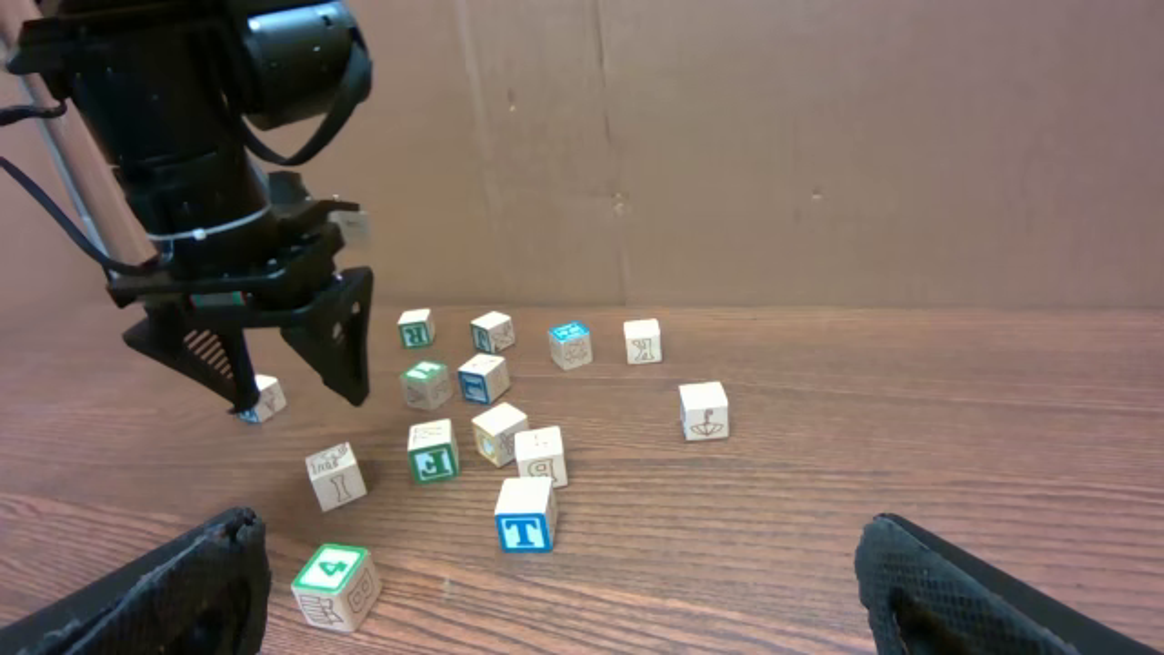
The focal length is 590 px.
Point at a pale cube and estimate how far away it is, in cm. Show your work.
Location: (701, 397)
Edges: (704, 382), (704, 439)
Size in pixels = 439 - 382 = 57 px
Real size ≈ 3.9 cm
Distance = focal length × real size / size in pixels = 590 × 3.9 / 57 = 40.4 cm
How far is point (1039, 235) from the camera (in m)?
0.497
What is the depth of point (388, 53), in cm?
60.9
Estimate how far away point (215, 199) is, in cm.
27.3
